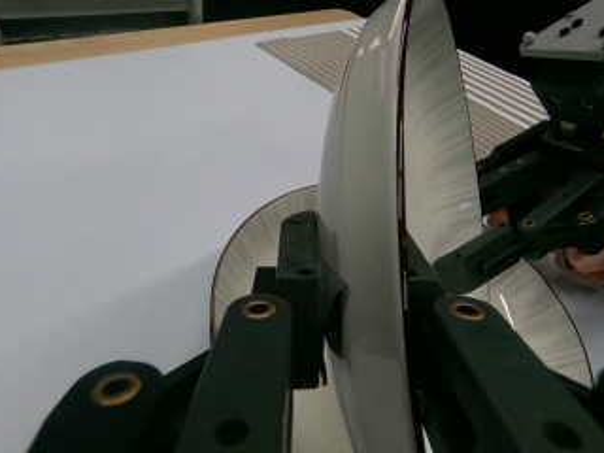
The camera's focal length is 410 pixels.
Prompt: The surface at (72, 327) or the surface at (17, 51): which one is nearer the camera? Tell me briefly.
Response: Should be the surface at (72, 327).

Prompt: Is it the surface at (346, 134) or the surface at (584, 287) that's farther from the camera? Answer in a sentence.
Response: My answer is the surface at (584, 287).

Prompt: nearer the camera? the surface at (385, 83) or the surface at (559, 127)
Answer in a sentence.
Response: The surface at (385, 83) is closer to the camera.

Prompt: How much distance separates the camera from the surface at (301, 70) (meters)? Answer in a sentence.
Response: Its depth is about 0.46 m.

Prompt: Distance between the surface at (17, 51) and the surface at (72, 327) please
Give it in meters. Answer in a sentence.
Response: I get 0.35 m.

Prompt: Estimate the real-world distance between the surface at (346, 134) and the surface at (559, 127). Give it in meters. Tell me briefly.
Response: 0.19 m

